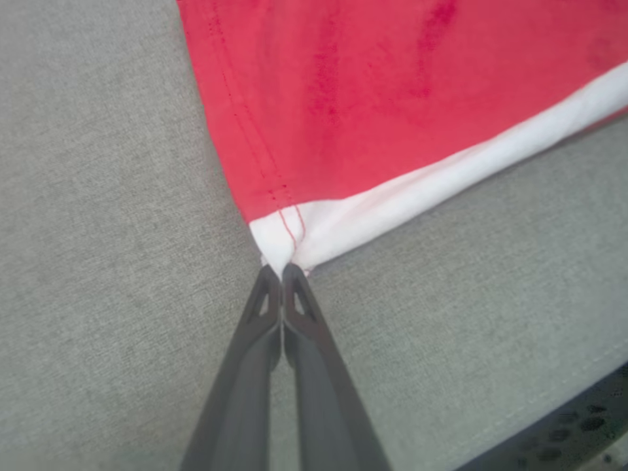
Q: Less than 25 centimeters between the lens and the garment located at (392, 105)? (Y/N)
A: Y.
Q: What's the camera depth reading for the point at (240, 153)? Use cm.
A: Around 13.1 centimeters.
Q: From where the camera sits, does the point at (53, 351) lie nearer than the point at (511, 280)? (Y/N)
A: Y.
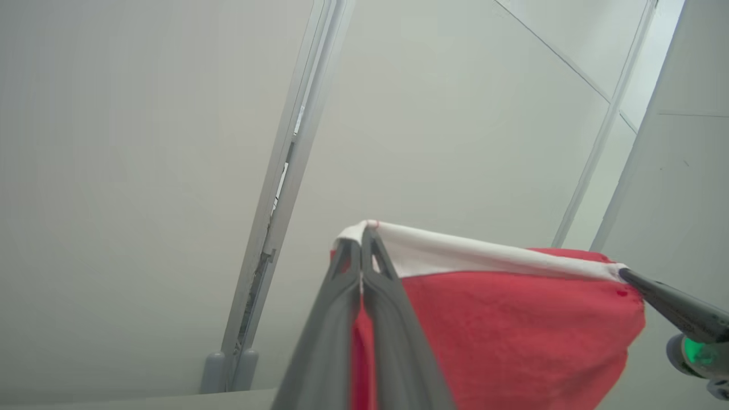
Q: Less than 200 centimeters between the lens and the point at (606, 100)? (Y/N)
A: Y.
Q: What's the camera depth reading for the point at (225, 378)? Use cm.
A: Around 64.5 centimeters.
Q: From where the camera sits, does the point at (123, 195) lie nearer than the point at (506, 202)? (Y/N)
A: Y.
